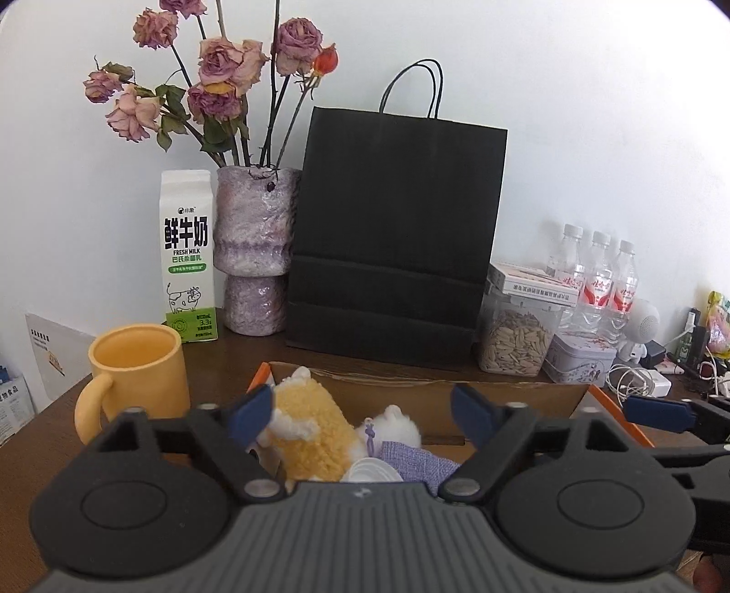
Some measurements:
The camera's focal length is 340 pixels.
Range to the spot at (138,309) (mm)?
623 mm
From where this photo was taken, how far away is the spot at (301,236) (mm)?
433 mm
Identify whichever of the spot at (211,450) and the spot at (423,426) lies farther from the camera.
the spot at (423,426)
From this vantage point, how far off is the spot at (157,257) (mm)?
579 mm
